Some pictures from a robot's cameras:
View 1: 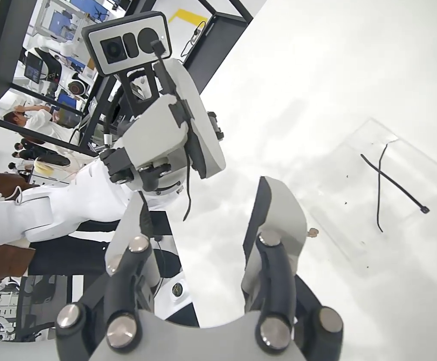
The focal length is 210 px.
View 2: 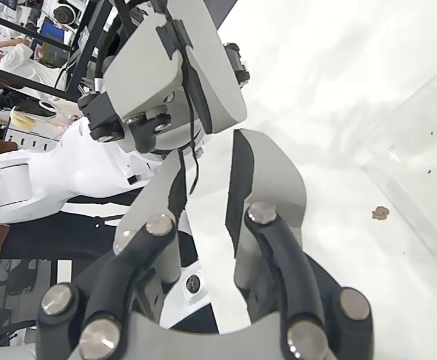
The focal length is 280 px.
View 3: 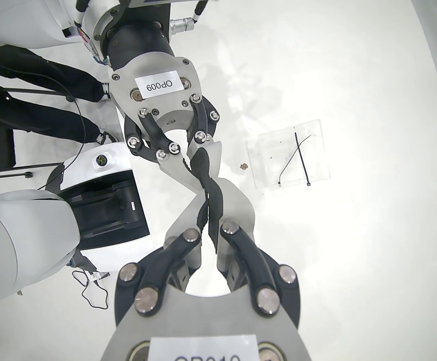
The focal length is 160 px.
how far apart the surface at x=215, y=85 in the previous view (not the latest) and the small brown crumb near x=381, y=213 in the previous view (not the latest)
0.208 m
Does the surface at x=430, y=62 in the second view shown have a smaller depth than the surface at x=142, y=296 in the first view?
Nope
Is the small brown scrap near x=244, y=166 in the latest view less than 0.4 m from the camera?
Yep
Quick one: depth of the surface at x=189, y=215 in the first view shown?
0.421 m
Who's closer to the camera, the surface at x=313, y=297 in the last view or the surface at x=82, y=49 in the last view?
The surface at x=313, y=297 in the last view
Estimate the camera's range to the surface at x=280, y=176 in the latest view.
0.302 m
